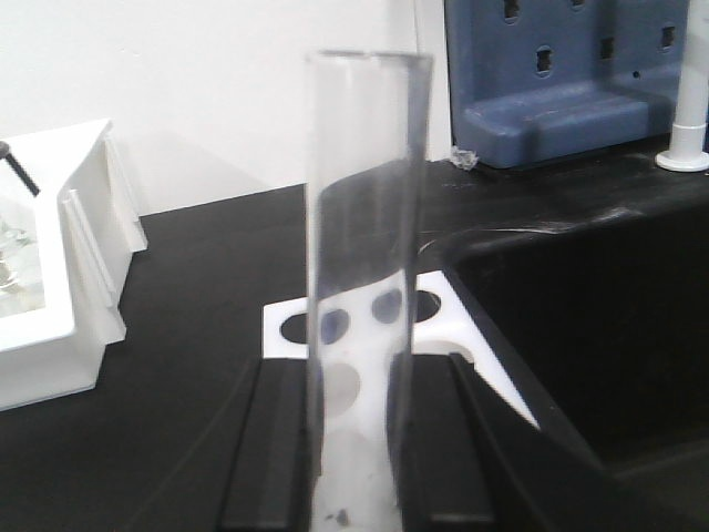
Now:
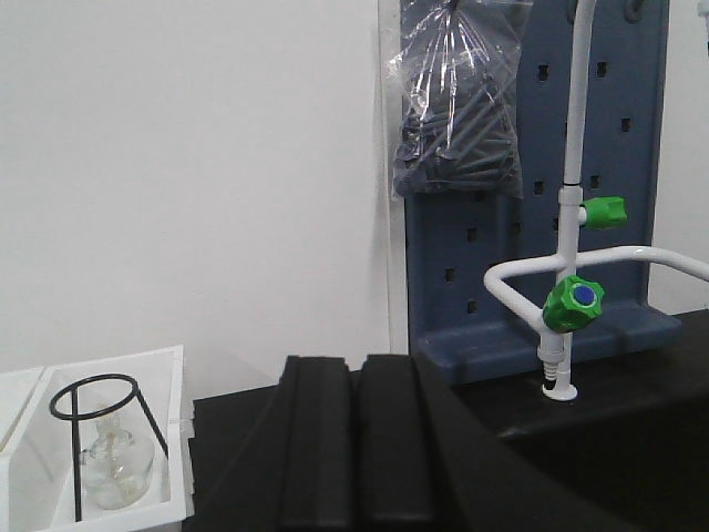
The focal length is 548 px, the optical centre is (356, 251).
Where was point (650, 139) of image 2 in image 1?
out of view
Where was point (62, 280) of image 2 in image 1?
out of view
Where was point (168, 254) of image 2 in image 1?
out of view
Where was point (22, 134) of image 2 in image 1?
out of view
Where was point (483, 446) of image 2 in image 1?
on the gripper
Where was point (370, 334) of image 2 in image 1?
hidden
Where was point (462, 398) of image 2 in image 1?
[533, 182]
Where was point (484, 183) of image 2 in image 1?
out of view
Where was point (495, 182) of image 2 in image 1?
out of view
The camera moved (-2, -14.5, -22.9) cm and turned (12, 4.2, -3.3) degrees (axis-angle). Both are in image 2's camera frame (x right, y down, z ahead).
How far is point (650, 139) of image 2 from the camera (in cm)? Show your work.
In image 1: out of view, so can't triangulate
Depth by eye ≈ 81.2 cm
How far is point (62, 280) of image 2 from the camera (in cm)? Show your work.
In image 1: out of view, so can't triangulate
Depth by eye ≈ 69.1 cm
